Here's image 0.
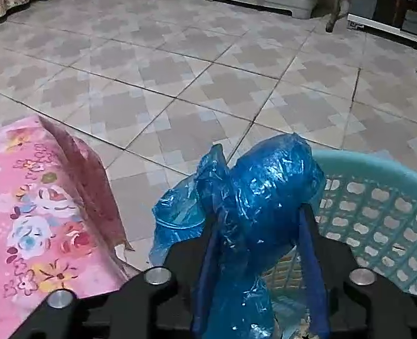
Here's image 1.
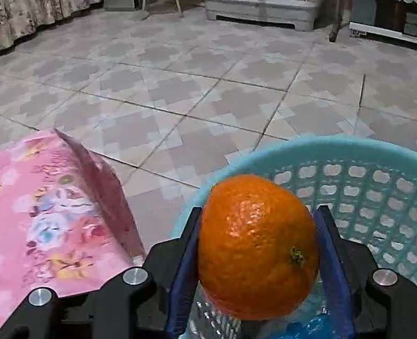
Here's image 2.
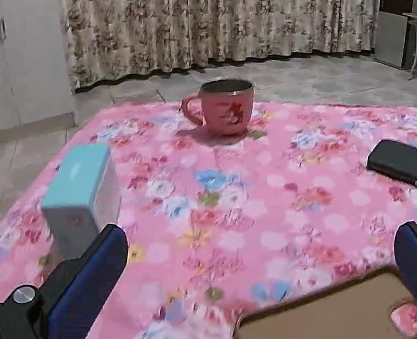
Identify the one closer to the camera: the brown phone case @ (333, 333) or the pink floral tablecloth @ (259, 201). The brown phone case.
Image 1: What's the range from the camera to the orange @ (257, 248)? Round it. 9 cm.
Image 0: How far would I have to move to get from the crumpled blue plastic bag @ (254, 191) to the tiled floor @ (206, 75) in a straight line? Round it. 121 cm.
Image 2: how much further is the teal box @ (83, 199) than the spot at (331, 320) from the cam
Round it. 4 cm.
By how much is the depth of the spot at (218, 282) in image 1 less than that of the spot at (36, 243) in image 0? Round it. 12 cm.
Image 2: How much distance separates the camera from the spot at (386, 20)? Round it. 243 cm.
